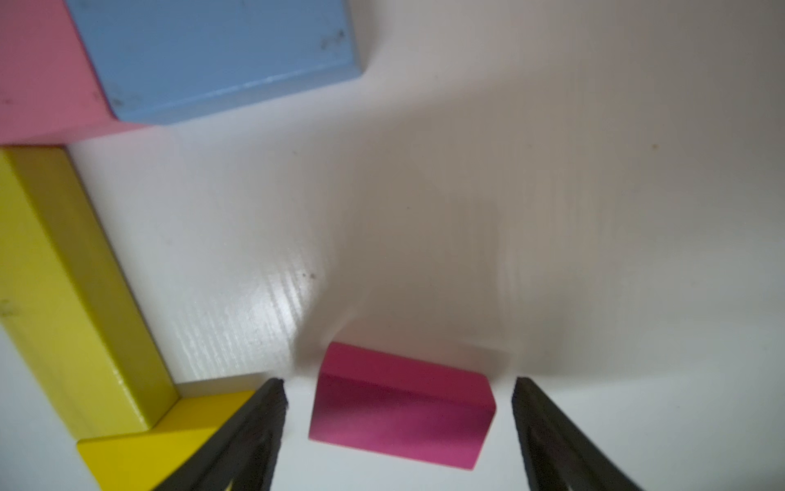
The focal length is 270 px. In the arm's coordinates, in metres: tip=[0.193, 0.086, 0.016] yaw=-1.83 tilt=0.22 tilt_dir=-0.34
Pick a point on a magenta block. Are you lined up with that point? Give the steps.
Magenta block: pixel (402, 408)
Going straight down, the gripper lands at: (396, 400)
Error right in the picture ≈ 0.002 m
Error up in the picture ≈ 0.000 m
Picture right, in the arm's axes = (cos(yaw), sin(yaw)) = (cos(-1.83), sin(-1.83)) = (-0.256, -0.967)
Picture up, in the arm's axes = (-sin(yaw), cos(yaw)) = (0.967, -0.256)
Move = error right * picture right + error up * picture up = 0.002 * (-0.256, -0.967) + 0.000 * (0.967, -0.256) = (-0.001, -0.002) m
Target = tip + move = (0.193, 0.086) + (-0.001, -0.002) = (0.192, 0.084) m
Distance to move = sqrt((-0.001)^2 + (-0.002)^2) = 0.002 m
Lined up (within 0.02 m)? 0.002 < 0.02, so yes
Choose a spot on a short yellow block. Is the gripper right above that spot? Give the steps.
Short yellow block: pixel (149, 450)
Going straight down, the gripper lands at: (396, 400)
Error right in the picture ≈ -0.087 m
Error up in the picture ≈ -0.018 m
Picture right, in the arm's axes = (cos(yaw), sin(yaw)) = (cos(-1.83), sin(-1.83)) = (-0.256, -0.967)
Picture up, in the arm's axes = (-sin(yaw), cos(yaw)) = (0.967, -0.256)
Move = error right * picture right + error up * picture up = -0.087 * (-0.256, -0.967) + (-0.018) * (0.967, -0.256) = (0.005, 0.089) m
Target = tip + move = (0.193, 0.086) + (0.005, 0.089) = (0.198, 0.175) m
Distance to move = sqrt(0.005^2 + 0.089^2) = 0.089 m
Lined up (within 0.02 m)? 0.089 >= 0.02, so no
